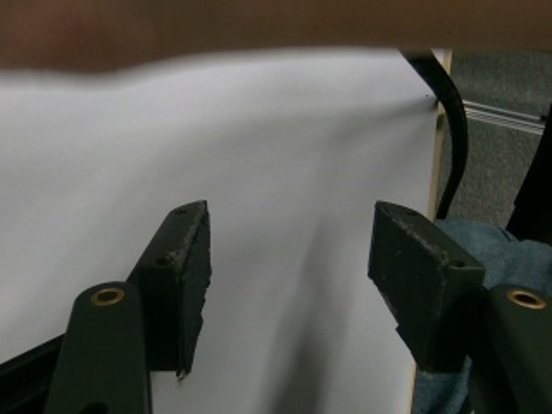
Q1. From the camera, how far is the counter seen at column 66, row 190? Roughly is fine. Answer in a sentence.
A1. That's 168 millimetres.

Q2. From the camera, how far is the surface at column 344, row 378? Roughly is fine. Answer in a sentence.
A2. That's 123 millimetres.

Q3. From the camera, how far is the surface at column 544, row 364? Roughly is fine. Answer in a sentence.
A3. That's 54 millimetres.

